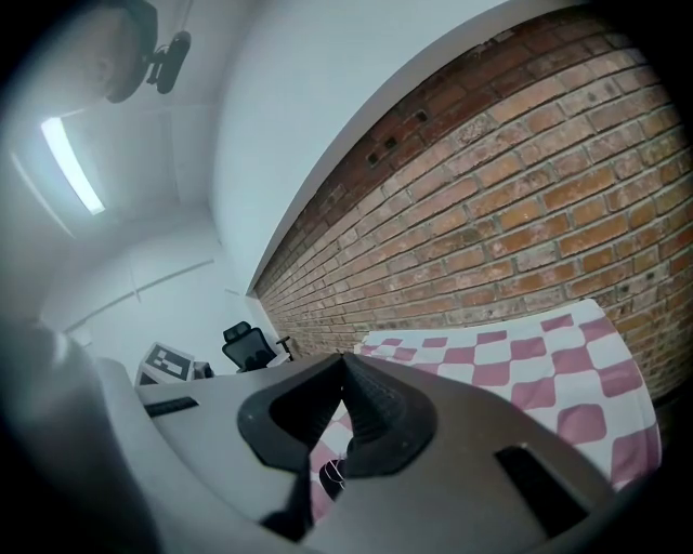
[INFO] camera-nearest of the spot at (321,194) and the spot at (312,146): spot at (312,146)
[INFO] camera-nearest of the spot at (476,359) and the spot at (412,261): spot at (476,359)
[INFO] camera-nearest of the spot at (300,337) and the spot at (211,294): spot at (300,337)
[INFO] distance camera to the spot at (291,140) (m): 0.474
